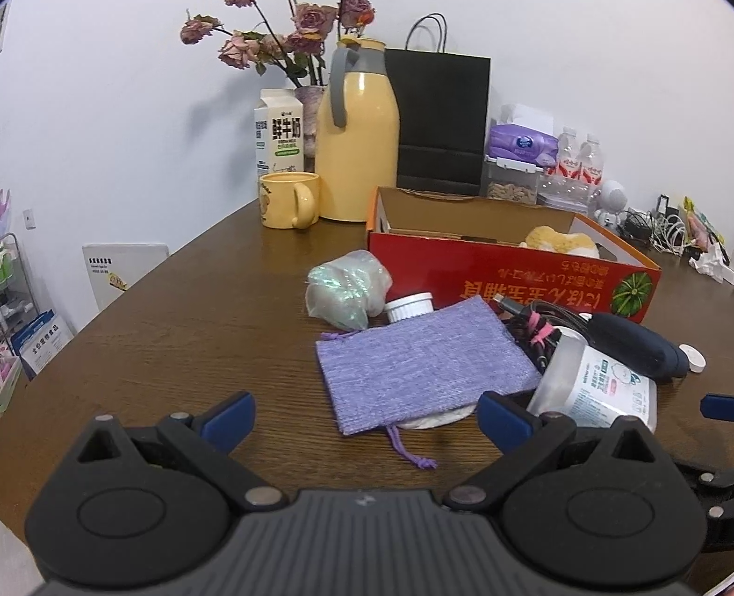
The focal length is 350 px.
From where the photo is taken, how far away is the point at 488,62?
1.695 ft

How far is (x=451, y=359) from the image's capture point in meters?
0.22

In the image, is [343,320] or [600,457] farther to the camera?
[343,320]

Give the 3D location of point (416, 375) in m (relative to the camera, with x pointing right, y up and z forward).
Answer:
(0.031, -0.047, 0.209)

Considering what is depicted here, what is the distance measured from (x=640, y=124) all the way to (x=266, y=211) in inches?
35.69

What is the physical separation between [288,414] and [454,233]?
0.40 metres

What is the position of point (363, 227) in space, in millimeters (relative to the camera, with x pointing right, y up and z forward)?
(-5, 111, 543)

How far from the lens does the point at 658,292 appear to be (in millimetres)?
402

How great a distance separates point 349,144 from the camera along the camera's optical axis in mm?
500

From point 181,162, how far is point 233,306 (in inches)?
27.43

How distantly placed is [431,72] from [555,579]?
2.334 feet

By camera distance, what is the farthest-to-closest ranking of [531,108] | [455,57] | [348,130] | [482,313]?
[531,108] → [455,57] → [348,130] → [482,313]

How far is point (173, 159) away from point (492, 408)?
965mm

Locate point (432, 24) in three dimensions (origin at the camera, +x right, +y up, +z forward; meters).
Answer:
(0.142, 0.601, 0.581)

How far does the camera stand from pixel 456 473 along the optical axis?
0.17m

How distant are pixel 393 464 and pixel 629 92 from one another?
0.96 meters

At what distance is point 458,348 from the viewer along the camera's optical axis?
0.23 m

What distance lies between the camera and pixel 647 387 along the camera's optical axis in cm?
16.7

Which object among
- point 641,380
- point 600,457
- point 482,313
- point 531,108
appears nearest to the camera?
point 600,457

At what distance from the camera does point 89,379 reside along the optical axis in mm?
209

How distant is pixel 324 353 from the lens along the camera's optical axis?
0.24 m

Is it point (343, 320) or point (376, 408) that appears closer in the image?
point (376, 408)

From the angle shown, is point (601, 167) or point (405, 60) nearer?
point (405, 60)
